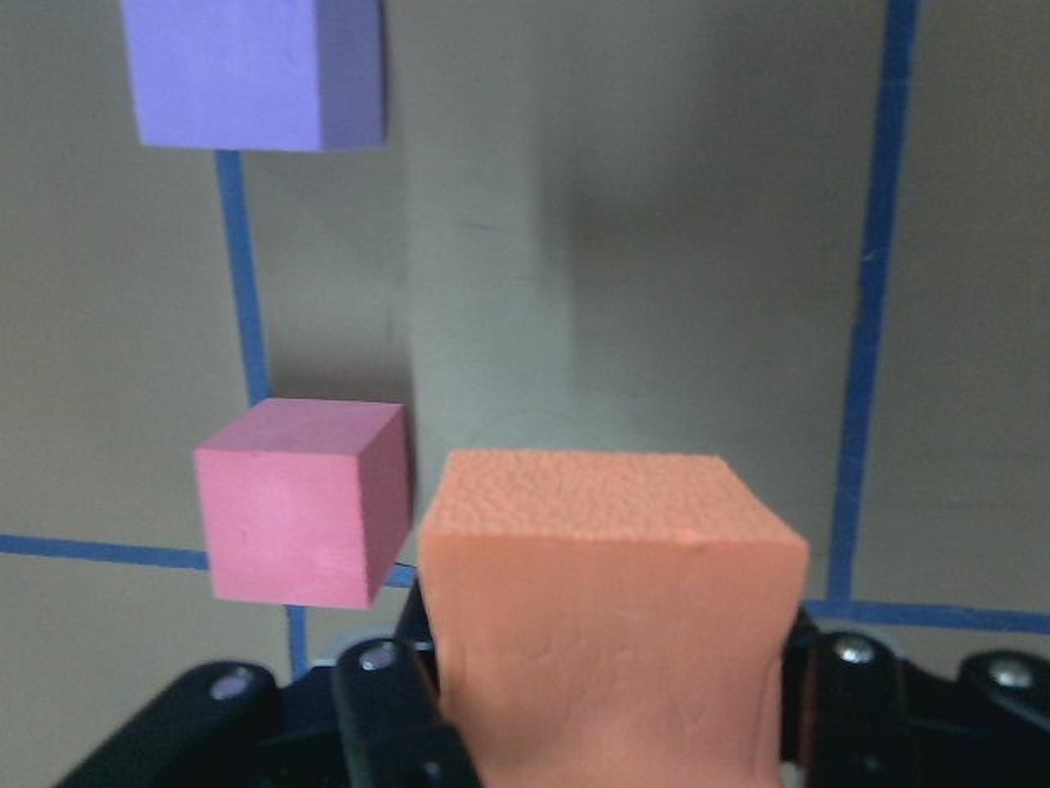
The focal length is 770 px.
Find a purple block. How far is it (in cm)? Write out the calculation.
Position in the image: (232, 74)
Edges: (132, 75), (381, 75)
Size in the image = 381 − 132 = 249 px
Physical size ≈ 7.9 cm
Distance from the camera = focal length × physical size / size in the image = 770 × 7.9 / 249 = 24.4 cm
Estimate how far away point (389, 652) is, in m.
0.11
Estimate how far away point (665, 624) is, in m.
0.12
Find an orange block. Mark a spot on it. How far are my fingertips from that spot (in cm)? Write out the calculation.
Where the fingertips would meet: at (593, 577), depth ≈ 15.9 cm
Orange block: at (611, 595), depth ≈ 11.6 cm
Ahead = object depth − fingertip depth = 11.6 − 15.9 = -4.3 cm
Right of the fingertips ≈ 0.0 cm
Down from the fingertips ≈ -0.8 cm
Straight-line distance = √(ahead² + right² + down²) = √((-4.3)² + 0.0² + (-0.8)²) = 4.4 cm
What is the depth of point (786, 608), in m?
0.12
